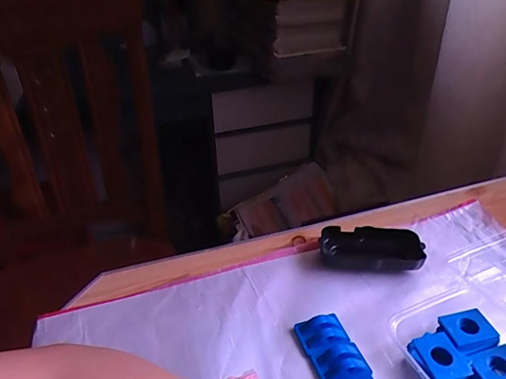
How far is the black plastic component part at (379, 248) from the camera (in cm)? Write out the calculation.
Edge pixels: (319, 246), (425, 252)
True size: about 12.0 cm
Size in the image = sqrt((425 - 319)^2 + (252 - 246)^2) = 106 px
Focal length: about 420 px
Depth = focal length * true size / size in the image = 420 * 12.0 / 106 = 47.5 cm
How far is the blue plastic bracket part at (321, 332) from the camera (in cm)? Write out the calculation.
Edge pixels: (299, 342), (341, 325)
True size: about 4.3 cm
Size in the image = sqrt((341 - 299)^2 + (342 - 325)^2) = 45 px
Depth = focal length * true size / size in the image = 420 * 4.3 / 45 = 40.1 cm
